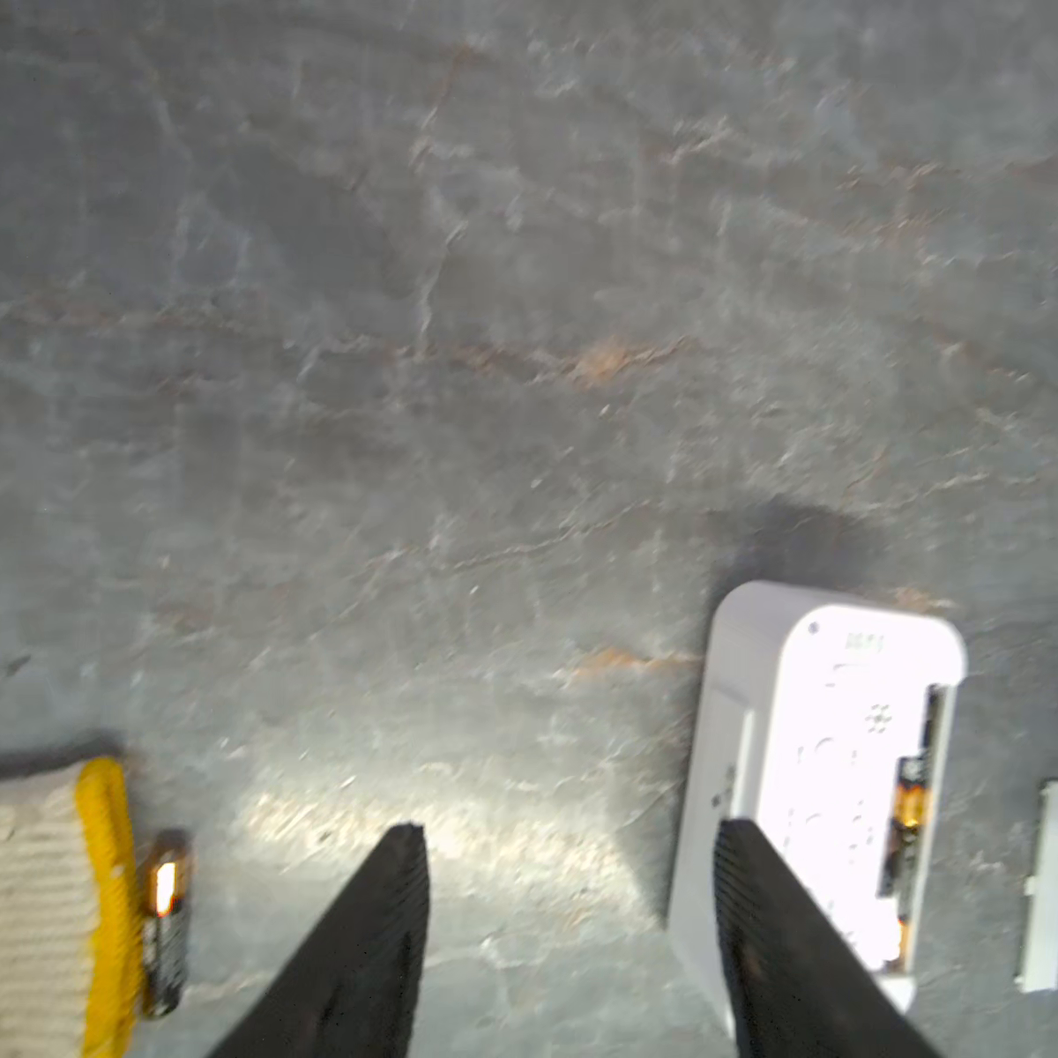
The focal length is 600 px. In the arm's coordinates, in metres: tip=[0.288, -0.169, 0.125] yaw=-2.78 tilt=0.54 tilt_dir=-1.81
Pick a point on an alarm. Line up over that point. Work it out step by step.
Alarm: at (832, 778)
Where the gripper would land: (452, 673)
Offset right in the image ≈ 0.112 m
Offset up in the image ≈ -0.029 m
Image right, in the arm's axes = (cos(yaw), sin(yaw)) = (cos(-2.78), sin(-2.78)) = (-0.935, -0.354)
Image up, in the arm's axes = (-sin(yaw), cos(yaw)) = (0.354, -0.935)
Move = offset right × image right + offset up × image up = 0.112 × (-0.935, -0.354) + (-0.029) × (0.354, -0.935) = (-0.115, -0.013) m
Target = tip + move = (0.288, -0.169) + (-0.115, -0.013) = (0.173, -0.182) m
Distance to move = √((-0.115)² + (-0.013)²) = 0.116 m
Lined up to begin with (within 0.02 m)? 0.116 ≥ 0.02, so no
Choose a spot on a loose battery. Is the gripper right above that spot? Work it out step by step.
Loose battery: at (167, 924)
Where the gripper would land: (452, 673)
Offset right in the image ≈ -0.084 m
Offset up in the image ≈ -0.060 m
Image right, in the arm's axes = (cos(yaw), sin(yaw)) = (cos(-2.78), sin(-2.78)) = (-0.935, -0.354)
Image up, in the arm's axes = (-sin(yaw), cos(yaw)) = (0.354, -0.935)
Move = offset right × image right + offset up × image up = -0.084 × (-0.935, -0.354) + (-0.060) × (0.354, -0.935) = (0.057, 0.086) m
Target = tip + move = (0.288, -0.169) + (0.057, 0.086) = (0.345, -0.083) m
Distance to move = √(0.057² + 0.086²) = 0.103 m
Lined up (within 0.02 m)? 0.103 ≥ 0.02, so no
